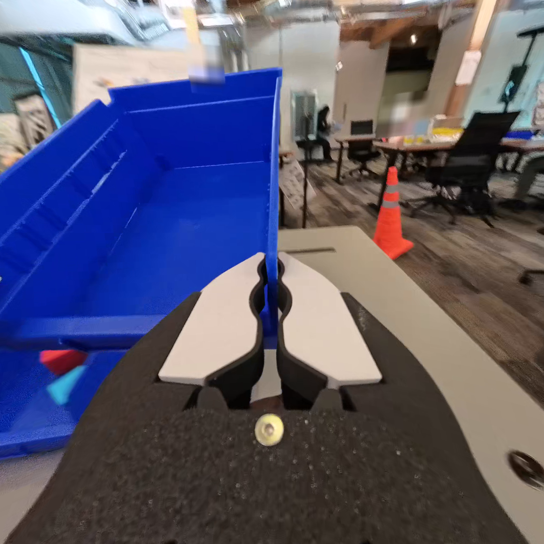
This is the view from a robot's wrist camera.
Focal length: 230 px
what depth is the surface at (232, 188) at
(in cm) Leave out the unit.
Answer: 29.9
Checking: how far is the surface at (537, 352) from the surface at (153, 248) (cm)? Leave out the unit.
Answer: 177.9
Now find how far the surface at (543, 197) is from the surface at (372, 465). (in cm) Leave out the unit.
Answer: 430.3
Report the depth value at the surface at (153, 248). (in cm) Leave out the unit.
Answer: 24.8
